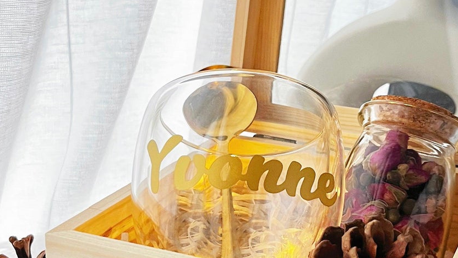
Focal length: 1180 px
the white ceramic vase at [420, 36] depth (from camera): 25.5 inches
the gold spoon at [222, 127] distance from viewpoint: 21.1 inches
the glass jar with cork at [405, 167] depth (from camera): 21.5 inches
